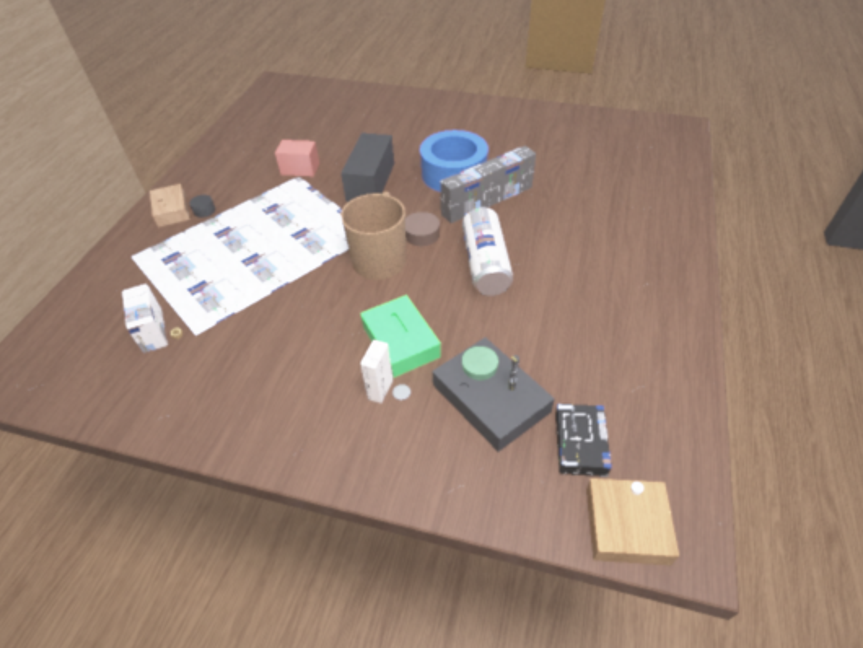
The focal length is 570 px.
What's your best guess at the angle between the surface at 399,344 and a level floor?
Around 0°.
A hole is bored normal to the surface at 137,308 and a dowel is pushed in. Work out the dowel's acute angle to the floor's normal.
Around 0°.
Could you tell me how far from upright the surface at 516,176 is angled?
Around 0°.
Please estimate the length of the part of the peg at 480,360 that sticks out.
Around 0.4 inches.
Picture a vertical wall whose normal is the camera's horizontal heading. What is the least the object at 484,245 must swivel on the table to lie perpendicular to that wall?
Around 3°.
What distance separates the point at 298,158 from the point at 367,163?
Around 5.3 inches.
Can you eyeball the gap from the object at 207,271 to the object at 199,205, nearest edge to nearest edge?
Around 0.4 inches.
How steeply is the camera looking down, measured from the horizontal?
Around 48°.
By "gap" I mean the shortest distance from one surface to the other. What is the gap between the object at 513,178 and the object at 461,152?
Around 1.0 inches.
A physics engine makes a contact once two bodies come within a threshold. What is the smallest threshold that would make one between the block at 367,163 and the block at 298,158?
Around 3.0 inches.
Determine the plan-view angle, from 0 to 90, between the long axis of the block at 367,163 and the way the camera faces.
Around 13°.
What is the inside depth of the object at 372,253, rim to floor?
Around 3.2 inches.
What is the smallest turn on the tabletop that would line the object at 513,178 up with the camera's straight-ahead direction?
Around 59°.
